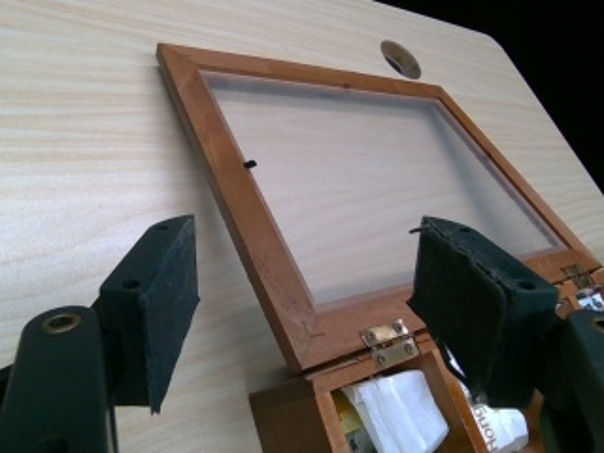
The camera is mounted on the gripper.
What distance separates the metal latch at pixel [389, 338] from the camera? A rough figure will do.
Approximately 16 centimetres.

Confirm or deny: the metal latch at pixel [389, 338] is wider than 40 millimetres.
No.

